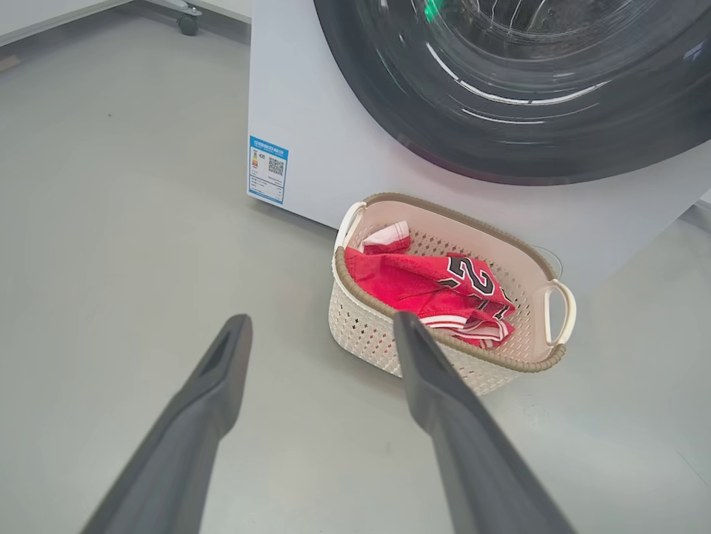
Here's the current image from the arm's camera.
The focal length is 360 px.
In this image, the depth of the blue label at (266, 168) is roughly 23.1in.
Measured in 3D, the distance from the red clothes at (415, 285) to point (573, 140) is 9.7in.
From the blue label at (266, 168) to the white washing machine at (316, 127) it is 4.6in.
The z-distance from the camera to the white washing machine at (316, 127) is 20.5in.
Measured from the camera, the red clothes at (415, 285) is 20.0in away.
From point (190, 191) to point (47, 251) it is 8.9in.
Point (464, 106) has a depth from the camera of 17.8in.
